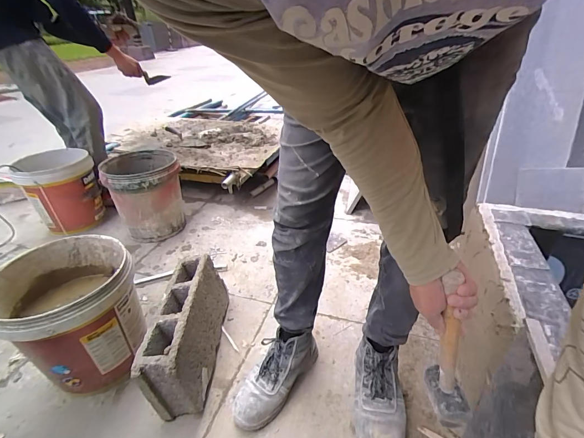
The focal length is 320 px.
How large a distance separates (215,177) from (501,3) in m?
1.722

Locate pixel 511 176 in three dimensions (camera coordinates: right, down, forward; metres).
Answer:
(0.708, -0.135, 1.048)

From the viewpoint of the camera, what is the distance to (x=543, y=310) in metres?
0.590

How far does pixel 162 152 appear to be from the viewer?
4.726ft

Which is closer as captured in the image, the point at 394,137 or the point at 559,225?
the point at 394,137

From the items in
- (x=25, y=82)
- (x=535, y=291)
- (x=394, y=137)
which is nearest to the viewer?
(x=394, y=137)

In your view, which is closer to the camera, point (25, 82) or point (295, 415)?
point (295, 415)

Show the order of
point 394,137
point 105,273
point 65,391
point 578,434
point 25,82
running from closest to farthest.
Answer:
point 578,434
point 394,137
point 65,391
point 105,273
point 25,82

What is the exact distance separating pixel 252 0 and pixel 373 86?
0.582ft

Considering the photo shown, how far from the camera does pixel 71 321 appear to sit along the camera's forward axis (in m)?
0.658

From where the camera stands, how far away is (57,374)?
730 mm

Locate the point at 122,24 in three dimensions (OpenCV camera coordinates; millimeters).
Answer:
(-890, -1021, 1709)

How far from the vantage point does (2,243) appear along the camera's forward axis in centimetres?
142.7

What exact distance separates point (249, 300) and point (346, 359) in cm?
38.4

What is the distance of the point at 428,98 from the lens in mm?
479

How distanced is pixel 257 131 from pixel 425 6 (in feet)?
6.063

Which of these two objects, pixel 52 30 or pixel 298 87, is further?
pixel 52 30

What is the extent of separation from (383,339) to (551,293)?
337mm

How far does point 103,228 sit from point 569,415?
1655 millimetres

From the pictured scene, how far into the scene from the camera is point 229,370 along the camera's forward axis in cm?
86.5

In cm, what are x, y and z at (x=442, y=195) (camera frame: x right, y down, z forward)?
(24.8, -3.7, 53.2)

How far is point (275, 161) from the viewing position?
1.988m

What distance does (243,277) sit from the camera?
1202 mm
